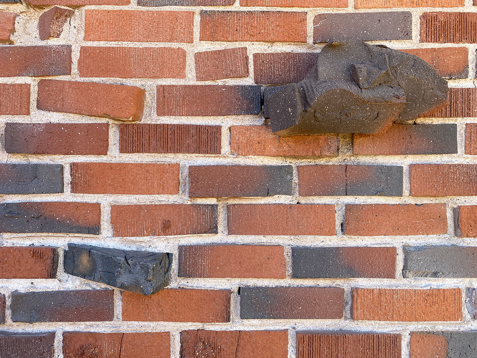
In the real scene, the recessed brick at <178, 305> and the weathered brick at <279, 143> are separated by 13.8 in, point to point.
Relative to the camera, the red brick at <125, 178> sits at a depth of 34.8 in.
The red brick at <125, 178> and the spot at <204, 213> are 6.2 in apart.
